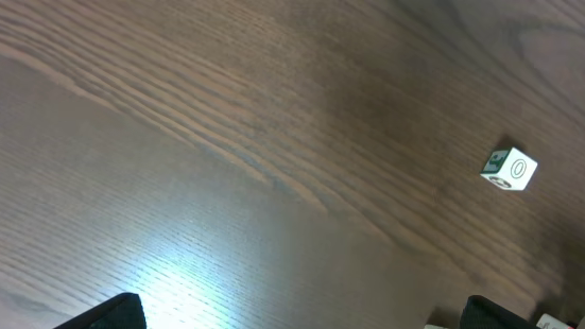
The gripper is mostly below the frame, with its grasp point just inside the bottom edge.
the white cube seen at (510, 169) depth along approach from the jaw tips (inches)	9
lateral correction for the white cube seen at (510, 169)	right
